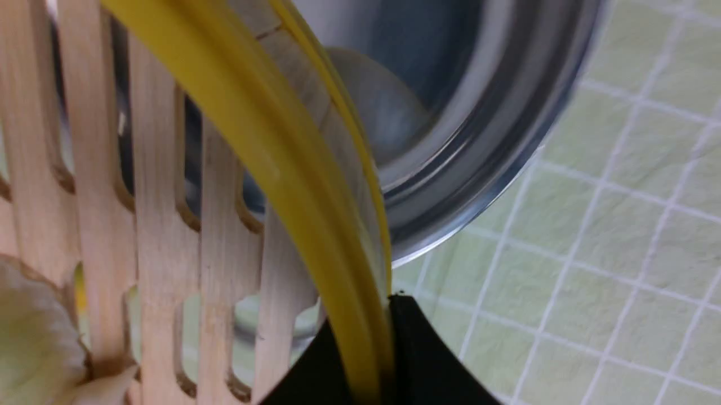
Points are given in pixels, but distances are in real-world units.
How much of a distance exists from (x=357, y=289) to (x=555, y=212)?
0.809 feet

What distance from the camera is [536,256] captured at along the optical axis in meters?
0.302

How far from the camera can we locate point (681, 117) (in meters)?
0.275

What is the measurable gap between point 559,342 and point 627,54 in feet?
0.555

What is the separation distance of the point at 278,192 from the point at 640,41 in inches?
10.72

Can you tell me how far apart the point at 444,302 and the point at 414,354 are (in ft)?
0.776

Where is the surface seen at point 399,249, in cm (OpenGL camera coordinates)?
(1.9, -2.1, -25.9)

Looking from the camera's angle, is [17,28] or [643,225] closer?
[17,28]

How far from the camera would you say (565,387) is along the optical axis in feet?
1.028

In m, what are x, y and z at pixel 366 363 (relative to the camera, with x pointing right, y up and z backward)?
(0.001, -0.024, -0.080)

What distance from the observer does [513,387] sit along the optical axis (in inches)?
12.59

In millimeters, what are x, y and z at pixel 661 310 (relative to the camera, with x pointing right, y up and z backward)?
(172, -59, -295)

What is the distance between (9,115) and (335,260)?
0.254 ft

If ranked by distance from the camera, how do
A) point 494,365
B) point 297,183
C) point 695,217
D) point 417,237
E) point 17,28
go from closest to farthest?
point 297,183
point 17,28
point 417,237
point 695,217
point 494,365

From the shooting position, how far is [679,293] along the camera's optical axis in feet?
0.955

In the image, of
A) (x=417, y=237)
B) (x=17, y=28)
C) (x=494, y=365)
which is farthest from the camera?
(x=494, y=365)

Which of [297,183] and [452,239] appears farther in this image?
[452,239]

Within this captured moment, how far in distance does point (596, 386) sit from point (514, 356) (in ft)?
0.165

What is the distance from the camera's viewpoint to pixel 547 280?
0.304 meters

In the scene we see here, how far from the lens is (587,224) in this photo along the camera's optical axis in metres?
0.294

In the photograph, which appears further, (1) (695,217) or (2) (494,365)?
(2) (494,365)

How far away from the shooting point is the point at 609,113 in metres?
0.281

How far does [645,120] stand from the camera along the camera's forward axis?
0.278 meters
